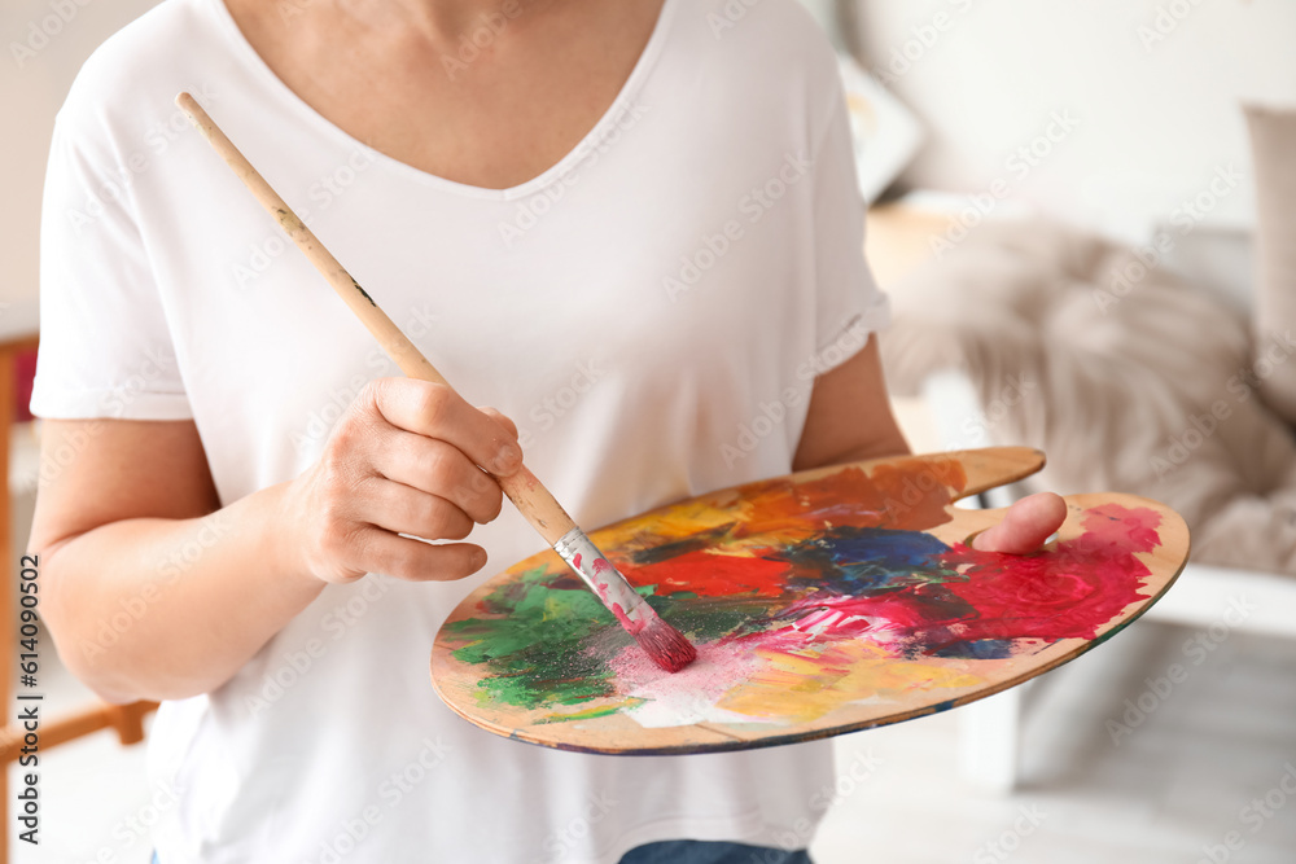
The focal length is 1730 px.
I'd like the real length of the paintbrush at (424, 369), please. Use m.

Around 0.34 meters long.

Can u tell how long the wooden paint palette at (805, 608) is
Use m.

Approximately 0.35 meters.

